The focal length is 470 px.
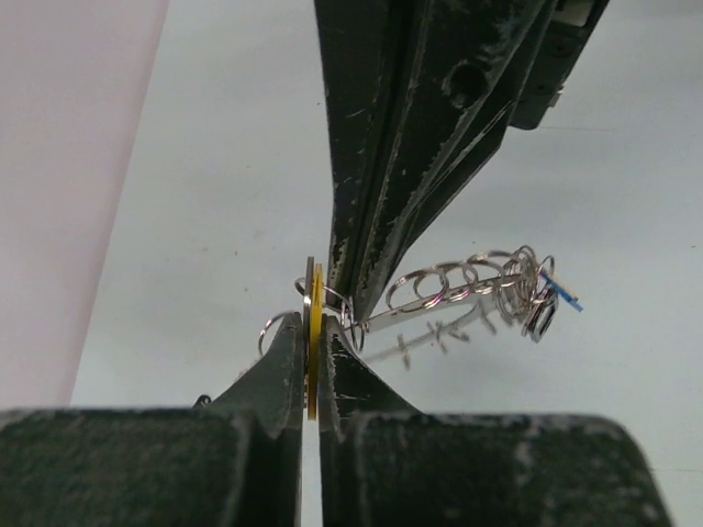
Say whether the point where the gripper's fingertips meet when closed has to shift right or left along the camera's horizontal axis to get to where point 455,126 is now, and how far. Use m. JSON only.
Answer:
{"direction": "right", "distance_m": 0.035}

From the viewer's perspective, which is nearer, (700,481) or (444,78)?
(444,78)

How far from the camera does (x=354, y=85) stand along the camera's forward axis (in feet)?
0.36

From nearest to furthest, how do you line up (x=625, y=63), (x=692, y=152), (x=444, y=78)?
(x=444, y=78) < (x=692, y=152) < (x=625, y=63)

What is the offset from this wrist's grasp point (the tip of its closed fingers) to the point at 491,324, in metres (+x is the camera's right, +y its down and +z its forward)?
(0.128, 0.032, 0.254)

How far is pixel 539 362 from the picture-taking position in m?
0.38

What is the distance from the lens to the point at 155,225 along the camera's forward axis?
0.62 meters

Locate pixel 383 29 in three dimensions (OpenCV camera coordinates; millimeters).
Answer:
(7, -49, 99)

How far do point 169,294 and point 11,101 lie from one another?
0.969 ft

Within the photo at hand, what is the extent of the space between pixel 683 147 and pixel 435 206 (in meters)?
0.30

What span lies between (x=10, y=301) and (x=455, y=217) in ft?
1.79

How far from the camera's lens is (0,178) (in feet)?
1.75

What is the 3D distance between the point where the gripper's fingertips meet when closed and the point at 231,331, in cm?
40.5

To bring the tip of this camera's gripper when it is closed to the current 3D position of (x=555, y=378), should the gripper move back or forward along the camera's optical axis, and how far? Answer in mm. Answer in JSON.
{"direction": "forward", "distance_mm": 226}

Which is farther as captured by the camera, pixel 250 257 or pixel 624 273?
pixel 250 257

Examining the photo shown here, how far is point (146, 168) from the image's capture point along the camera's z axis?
2.119ft

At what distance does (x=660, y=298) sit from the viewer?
35.4cm

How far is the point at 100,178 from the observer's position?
64.1 centimetres

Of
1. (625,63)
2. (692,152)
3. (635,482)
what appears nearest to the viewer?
(635,482)

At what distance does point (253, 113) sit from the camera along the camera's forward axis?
22.44 inches

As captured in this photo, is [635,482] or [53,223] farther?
[53,223]

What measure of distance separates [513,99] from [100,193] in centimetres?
65.0

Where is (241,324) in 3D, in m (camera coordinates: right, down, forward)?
(-0.124, 0.068, 0.524)

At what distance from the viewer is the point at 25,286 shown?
1.887ft

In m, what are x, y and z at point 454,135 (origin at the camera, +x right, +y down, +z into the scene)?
(0.023, -0.029, 0.109)

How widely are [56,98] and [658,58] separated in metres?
0.65

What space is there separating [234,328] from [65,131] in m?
0.35
